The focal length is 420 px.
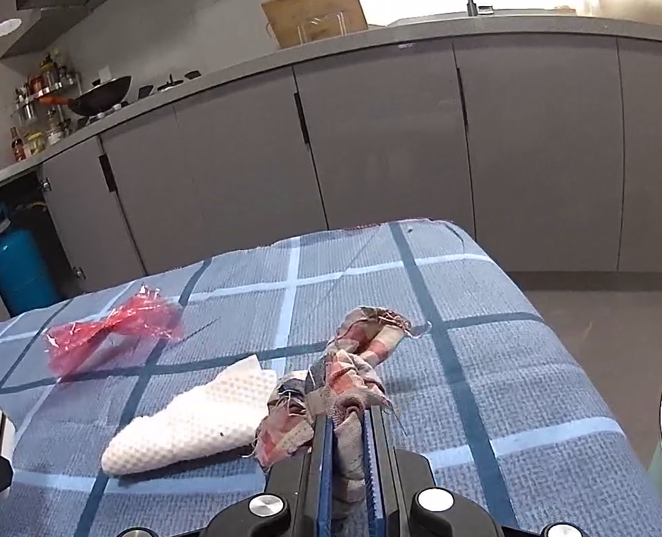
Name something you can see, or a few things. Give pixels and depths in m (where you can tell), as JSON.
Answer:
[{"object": "folded paper towel", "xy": [190, 423], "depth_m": 0.205}, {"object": "crumpled plaid rag", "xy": [347, 389]}]

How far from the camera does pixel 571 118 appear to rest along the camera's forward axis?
89.3 centimetres

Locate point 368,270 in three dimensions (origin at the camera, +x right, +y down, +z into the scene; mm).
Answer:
(32, 2, 368)

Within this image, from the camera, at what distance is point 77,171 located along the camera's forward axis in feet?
4.81

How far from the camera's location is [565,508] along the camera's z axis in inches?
5.26

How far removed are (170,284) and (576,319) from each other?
103.5 cm

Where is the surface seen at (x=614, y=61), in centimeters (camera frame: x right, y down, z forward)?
(68.7, -53.9, 78.0)

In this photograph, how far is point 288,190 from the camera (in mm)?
1247

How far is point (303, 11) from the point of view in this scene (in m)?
1.36

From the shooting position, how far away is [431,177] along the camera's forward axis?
109.7 centimetres

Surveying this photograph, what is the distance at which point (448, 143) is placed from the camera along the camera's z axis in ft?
3.40

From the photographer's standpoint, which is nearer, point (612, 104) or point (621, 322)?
point (612, 104)

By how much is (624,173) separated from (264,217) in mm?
1065

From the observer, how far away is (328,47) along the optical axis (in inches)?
39.47

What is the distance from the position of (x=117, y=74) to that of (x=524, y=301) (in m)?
2.26

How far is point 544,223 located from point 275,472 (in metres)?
1.14

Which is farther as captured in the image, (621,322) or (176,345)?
(621,322)

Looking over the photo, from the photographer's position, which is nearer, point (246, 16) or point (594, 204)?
point (594, 204)
